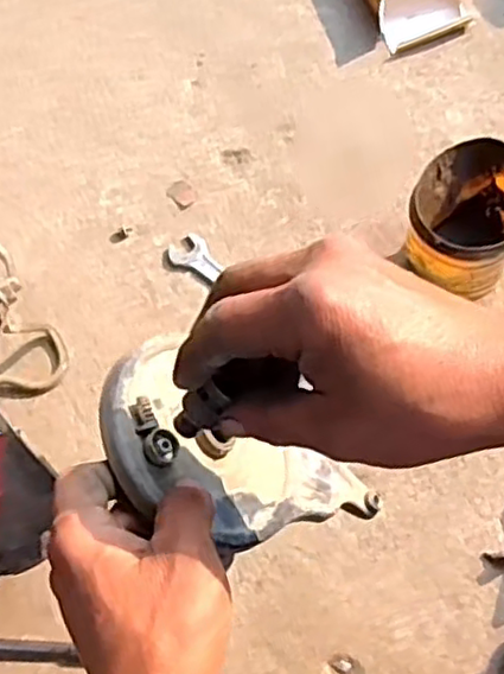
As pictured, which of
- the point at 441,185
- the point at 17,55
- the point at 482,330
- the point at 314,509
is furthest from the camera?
the point at 17,55

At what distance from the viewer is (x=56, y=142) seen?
2.900 ft

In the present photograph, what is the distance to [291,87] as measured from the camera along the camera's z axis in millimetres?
883

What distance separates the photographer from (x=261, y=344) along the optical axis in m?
0.29

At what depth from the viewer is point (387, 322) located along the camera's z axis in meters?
0.28

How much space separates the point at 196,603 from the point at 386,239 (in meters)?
0.56

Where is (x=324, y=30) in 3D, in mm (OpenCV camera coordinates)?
(83, -337, 903)

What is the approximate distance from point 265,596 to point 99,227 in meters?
0.42

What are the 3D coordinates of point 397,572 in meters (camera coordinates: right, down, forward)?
(0.130, 0.210, 0.665)

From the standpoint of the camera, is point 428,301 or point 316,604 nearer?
point 428,301

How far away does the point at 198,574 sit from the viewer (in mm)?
308

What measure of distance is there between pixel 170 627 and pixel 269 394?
101 mm

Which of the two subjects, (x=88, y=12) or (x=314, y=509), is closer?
(x=314, y=509)

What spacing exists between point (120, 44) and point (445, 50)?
364 mm

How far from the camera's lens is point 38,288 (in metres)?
0.81

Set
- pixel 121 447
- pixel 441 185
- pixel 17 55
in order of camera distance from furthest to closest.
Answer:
pixel 17 55 > pixel 441 185 > pixel 121 447

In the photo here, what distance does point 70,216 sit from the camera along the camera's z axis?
0.84 m

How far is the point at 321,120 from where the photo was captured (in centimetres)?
86.6

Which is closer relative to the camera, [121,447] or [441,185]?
[121,447]

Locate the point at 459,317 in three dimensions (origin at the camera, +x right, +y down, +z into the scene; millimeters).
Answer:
(78, -7, 288)

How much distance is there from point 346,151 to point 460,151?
15.5 cm

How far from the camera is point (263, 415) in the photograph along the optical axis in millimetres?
314

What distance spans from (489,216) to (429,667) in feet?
1.43
